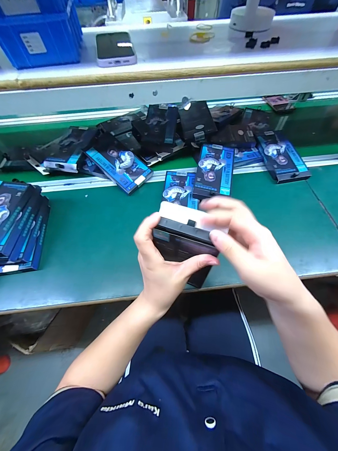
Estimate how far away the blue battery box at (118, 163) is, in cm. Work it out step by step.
Edges: (94, 140), (142, 184)
Actual span: about 17.6 cm
Apparent span = sqrt((142 - 94)^2 + (184 - 140)^2) = 65 px
Focal length: about 180 px
Depth = focal length * actual span / apparent span = 180 * 17.6 / 65 = 48.7 cm
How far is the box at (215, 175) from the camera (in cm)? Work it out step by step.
Edges: (213, 144), (206, 198)
Actual span: about 14.3 cm
Apparent span = sqrt((213 - 206)^2 + (198 - 144)^2) = 54 px
Depth = focal length * actual span / apparent span = 180 * 14.3 / 54 = 47.7 cm
